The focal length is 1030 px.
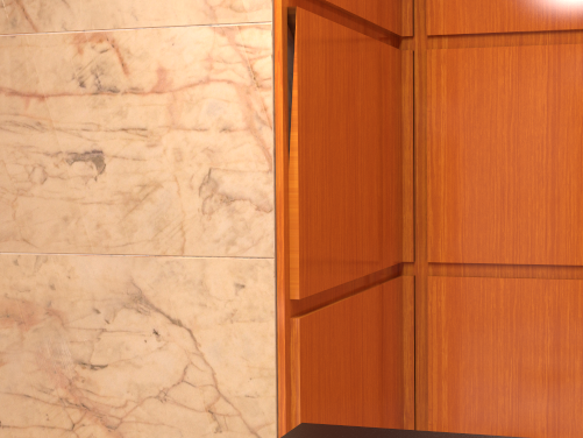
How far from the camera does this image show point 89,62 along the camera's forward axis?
280 cm

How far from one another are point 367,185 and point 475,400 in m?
0.92

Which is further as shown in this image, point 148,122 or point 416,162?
point 416,162

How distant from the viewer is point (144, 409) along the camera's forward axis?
110 inches

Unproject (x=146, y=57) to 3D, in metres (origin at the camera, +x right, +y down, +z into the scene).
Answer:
(-0.38, -0.42, 2.73)

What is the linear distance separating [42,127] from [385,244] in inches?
47.2

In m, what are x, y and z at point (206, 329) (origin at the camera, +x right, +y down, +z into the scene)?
(-0.22, 0.29, 2.71)

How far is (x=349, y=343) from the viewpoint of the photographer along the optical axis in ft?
10.1

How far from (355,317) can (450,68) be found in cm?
100

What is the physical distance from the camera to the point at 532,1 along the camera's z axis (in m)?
3.46

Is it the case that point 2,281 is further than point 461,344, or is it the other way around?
point 461,344

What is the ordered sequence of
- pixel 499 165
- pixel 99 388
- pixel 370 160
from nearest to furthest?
pixel 99 388 → pixel 370 160 → pixel 499 165

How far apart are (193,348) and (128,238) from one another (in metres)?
0.34

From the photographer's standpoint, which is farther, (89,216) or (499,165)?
(499,165)

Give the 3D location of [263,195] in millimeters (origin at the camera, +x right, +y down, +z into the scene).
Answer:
(-70, -61, 2639)

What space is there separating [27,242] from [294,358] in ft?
2.67

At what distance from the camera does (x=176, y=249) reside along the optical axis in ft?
8.96

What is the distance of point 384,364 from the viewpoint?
11.3ft

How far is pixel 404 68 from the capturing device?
363 cm

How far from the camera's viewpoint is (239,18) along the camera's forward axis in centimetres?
264

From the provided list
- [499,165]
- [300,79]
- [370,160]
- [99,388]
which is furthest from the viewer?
[499,165]

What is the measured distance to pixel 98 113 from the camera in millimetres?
2794

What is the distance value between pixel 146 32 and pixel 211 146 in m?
0.35
